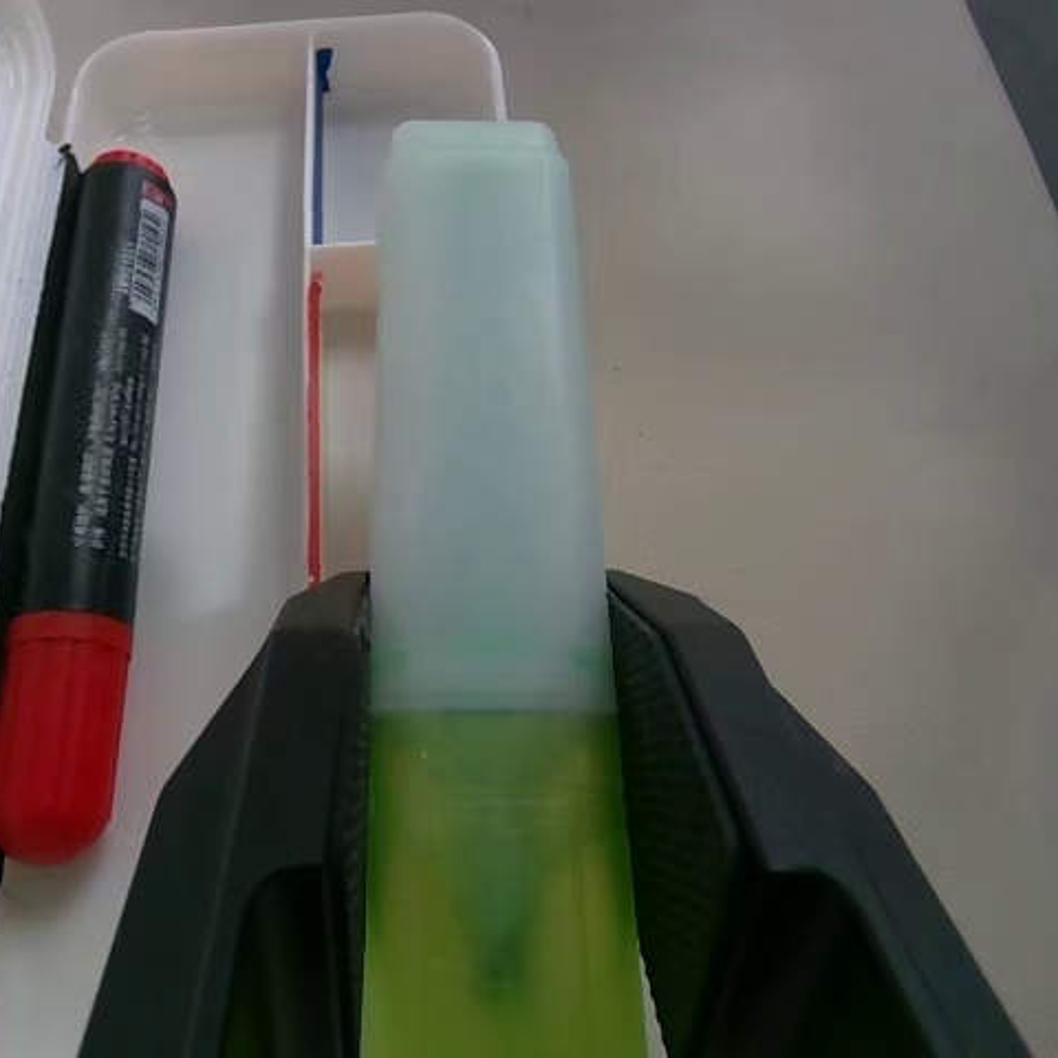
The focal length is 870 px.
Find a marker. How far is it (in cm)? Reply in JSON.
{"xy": [71, 629], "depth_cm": 12.9}
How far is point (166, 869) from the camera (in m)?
0.06
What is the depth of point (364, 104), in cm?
18.7
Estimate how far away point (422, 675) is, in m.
0.09
